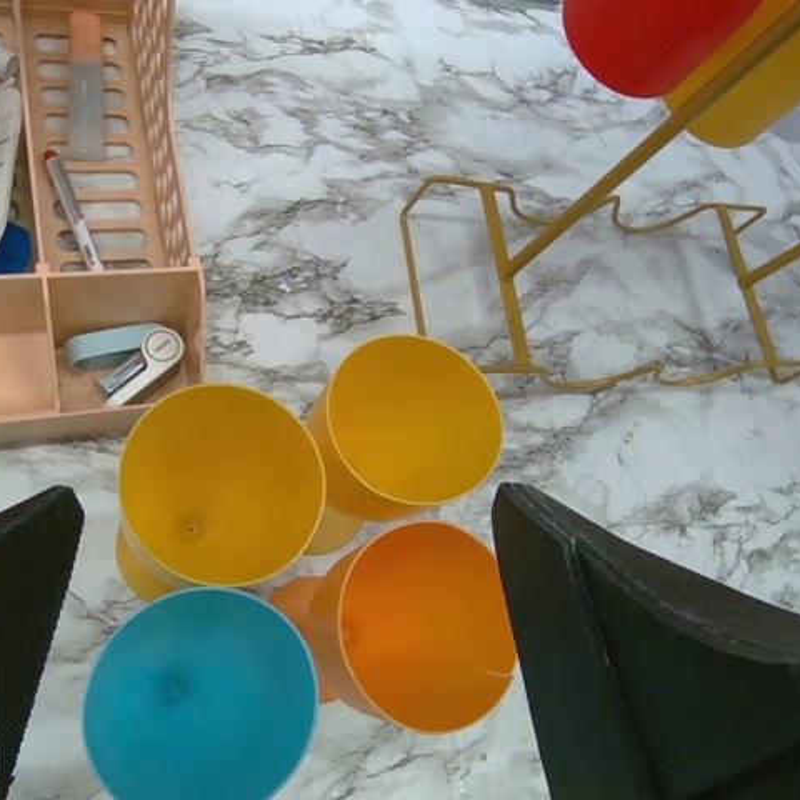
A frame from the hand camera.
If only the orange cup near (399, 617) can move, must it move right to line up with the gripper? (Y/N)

N

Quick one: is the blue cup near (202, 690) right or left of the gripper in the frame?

left

